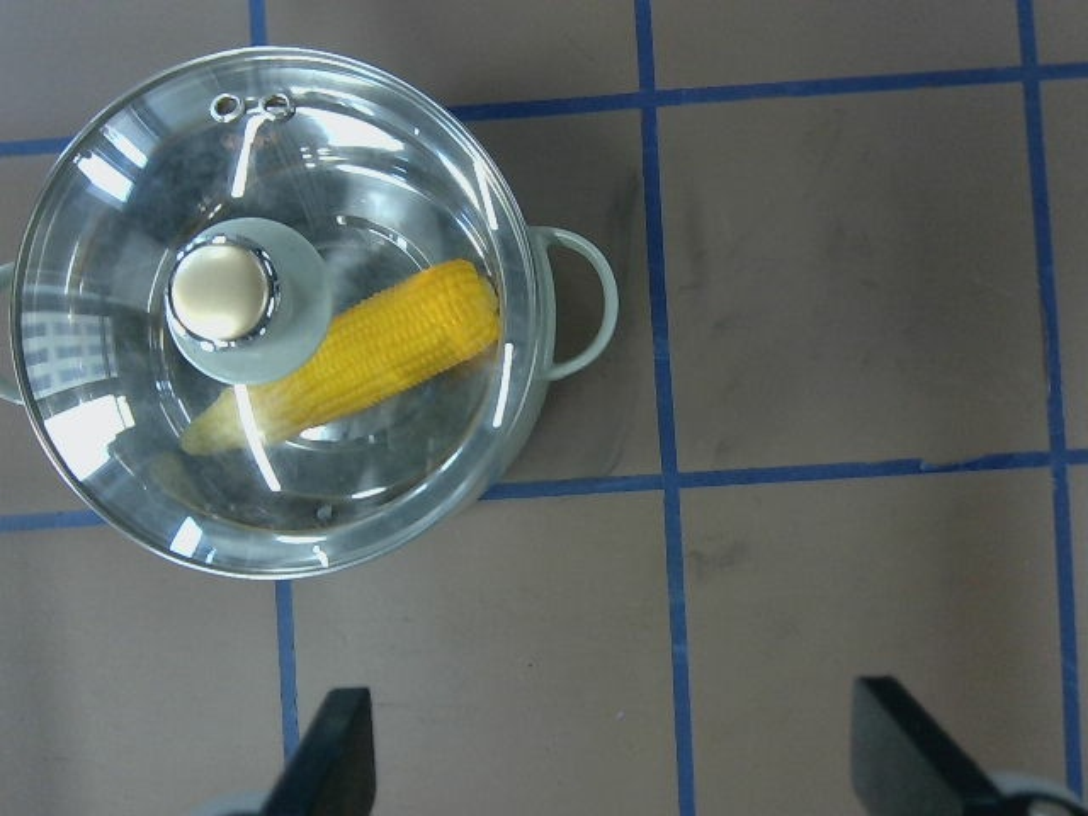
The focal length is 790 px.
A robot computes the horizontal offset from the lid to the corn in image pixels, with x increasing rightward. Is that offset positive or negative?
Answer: positive
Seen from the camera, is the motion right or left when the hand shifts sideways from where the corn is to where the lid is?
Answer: left
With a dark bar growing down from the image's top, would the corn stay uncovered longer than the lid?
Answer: yes
